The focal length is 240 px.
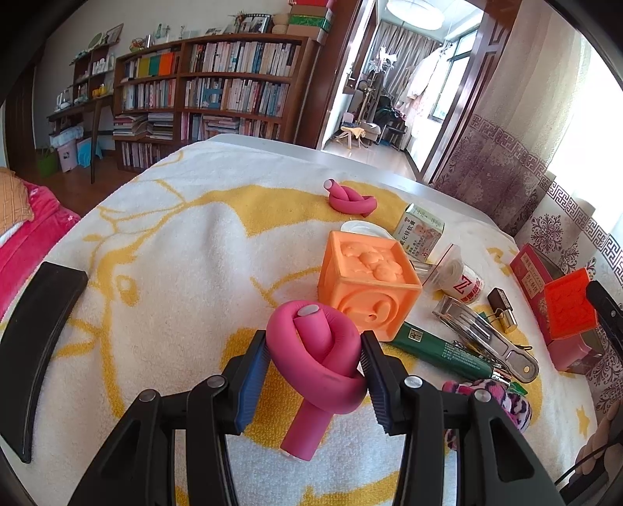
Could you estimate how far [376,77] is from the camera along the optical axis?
2.62 metres

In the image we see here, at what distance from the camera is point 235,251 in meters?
0.20

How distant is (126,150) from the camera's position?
135.3cm

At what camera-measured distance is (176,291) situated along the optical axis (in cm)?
15.2

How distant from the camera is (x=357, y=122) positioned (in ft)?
10.41

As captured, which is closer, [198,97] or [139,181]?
[139,181]

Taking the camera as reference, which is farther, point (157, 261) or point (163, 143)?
point (163, 143)

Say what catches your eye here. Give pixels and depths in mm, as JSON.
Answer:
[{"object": "small medicine carton", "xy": [419, 230], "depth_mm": 248}, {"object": "yellow-and-white towel", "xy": [175, 273], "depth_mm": 164}, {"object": "white tape roll", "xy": [463, 278], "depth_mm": 201}, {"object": "green tube", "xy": [440, 352], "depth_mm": 155}, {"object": "knotted pink foam roller", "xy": [317, 352], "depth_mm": 104}, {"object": "light orange toy cube", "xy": [368, 286], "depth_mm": 132}]

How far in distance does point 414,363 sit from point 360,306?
0.226ft

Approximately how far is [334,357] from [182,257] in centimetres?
14.9

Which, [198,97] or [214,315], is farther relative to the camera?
[198,97]

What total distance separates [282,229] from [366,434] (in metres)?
0.20

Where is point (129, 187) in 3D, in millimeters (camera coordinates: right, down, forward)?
(-243, -113, 229)

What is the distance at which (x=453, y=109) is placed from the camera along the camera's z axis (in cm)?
102.3

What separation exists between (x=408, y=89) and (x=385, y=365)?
366.3cm

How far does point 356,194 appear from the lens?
0.971ft

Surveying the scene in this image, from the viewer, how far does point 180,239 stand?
0.19 m

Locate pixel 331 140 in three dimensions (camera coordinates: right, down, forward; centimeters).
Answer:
(24.6, -195.9, 311.8)
